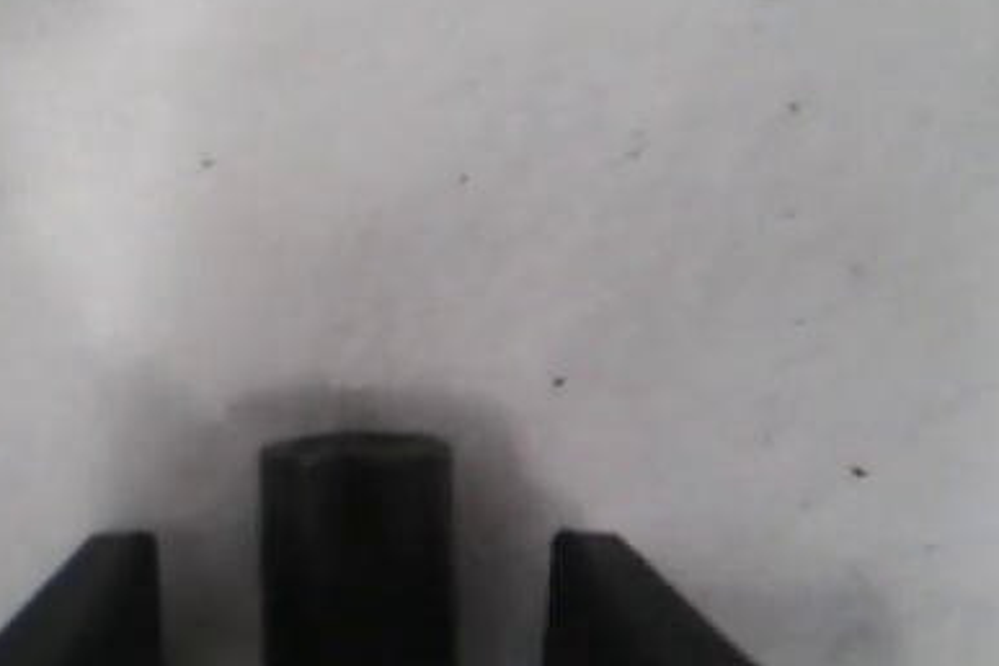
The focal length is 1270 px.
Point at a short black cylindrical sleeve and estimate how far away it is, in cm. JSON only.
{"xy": [360, 662], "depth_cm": 10.6}
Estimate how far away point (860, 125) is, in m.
0.12
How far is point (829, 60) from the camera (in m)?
0.12
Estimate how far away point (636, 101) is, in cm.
12.2
